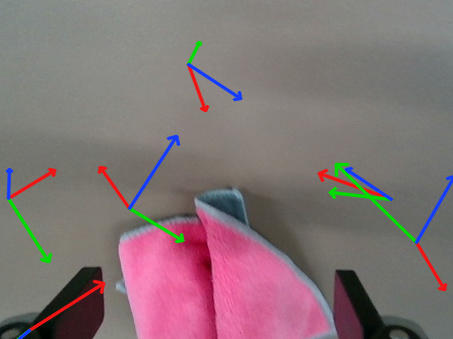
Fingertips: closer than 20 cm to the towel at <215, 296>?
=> Yes.
